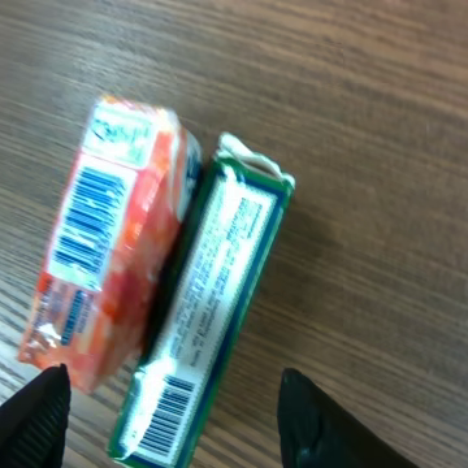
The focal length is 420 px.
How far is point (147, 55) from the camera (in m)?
0.16
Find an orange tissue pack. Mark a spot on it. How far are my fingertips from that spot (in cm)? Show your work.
Where the fingertips would meet: pixel (172, 387), depth ~ 9.5 cm
Orange tissue pack: pixel (138, 167), depth ~ 10.4 cm
Forward = object depth - fingertip depth = 10.4 - 9.5 = 0.9 cm
Right of the fingertips ~ -0.8 cm
Down from the fingertips ~ -5.1 cm
Total distance = sqrt(forward**2 + right**2 + down**2) = sqrt(0.9**2 + (-0.8)**2 + (-5.1)**2) = 5.2 cm
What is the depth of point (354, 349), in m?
0.14
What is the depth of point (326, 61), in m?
0.14
